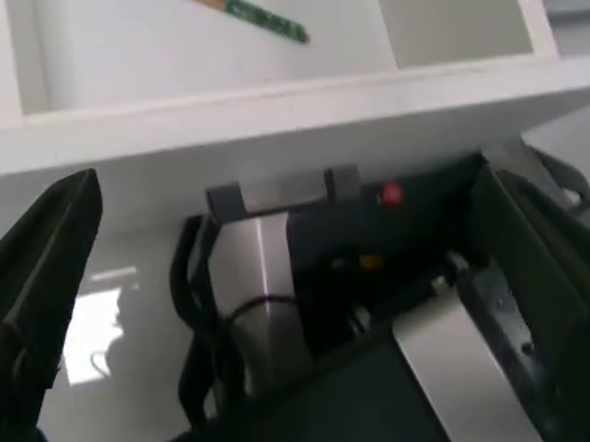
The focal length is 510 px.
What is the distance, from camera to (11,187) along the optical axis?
0.574 feet

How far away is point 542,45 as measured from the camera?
0.308 meters

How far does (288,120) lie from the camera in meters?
0.196

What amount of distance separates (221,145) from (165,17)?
0.213 metres

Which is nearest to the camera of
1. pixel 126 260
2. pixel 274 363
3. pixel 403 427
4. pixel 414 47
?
pixel 403 427

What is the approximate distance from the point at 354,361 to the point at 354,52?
25.0 cm

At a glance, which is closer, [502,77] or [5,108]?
[5,108]

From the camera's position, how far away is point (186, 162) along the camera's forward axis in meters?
0.204

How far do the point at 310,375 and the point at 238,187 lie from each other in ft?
0.364

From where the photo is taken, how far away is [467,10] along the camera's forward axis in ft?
1.133

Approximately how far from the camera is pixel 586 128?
103.1 cm

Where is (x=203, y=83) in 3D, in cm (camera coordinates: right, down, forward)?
(-6.9, -10.1, 36.2)

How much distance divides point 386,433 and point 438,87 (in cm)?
17.9

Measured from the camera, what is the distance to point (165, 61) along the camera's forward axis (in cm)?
35.3

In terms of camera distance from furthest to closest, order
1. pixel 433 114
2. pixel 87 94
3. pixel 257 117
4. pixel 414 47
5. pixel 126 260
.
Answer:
pixel 126 260
pixel 414 47
pixel 87 94
pixel 433 114
pixel 257 117

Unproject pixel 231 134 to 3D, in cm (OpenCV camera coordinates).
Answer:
(-2.5, -3.2, 18.7)

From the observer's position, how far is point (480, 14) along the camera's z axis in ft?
1.107

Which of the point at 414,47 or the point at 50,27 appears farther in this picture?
the point at 414,47

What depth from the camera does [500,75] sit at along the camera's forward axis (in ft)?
0.785

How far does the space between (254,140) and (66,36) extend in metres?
0.218

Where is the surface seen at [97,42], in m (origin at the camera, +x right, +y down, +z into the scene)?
(-0.140, -0.125, 0.337)

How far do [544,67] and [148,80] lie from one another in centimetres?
24.7

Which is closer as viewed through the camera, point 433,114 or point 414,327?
point 433,114
